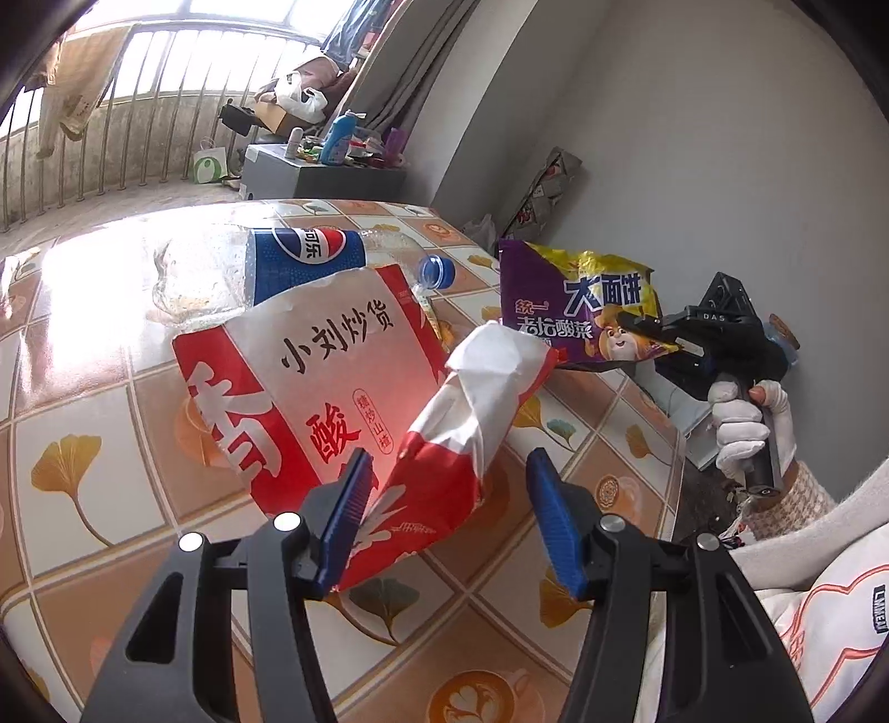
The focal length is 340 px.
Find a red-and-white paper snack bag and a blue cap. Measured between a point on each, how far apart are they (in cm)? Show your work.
Red-and-white paper snack bag: pixel (430, 490), depth ≈ 11.0 cm
Blue cap: pixel (436, 272), depth ≈ 29.5 cm
Gap across the image ≈ 13.0 cm
Depth gap = 29.5 - 11.0 = 18.5 cm
Distance = sqrt(gap across the image^2 + depth gap^2) = sqrt(13.0^2 + 18.5^2) = 22.6 cm
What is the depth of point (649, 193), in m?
1.237
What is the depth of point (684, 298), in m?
1.318
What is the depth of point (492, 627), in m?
0.137
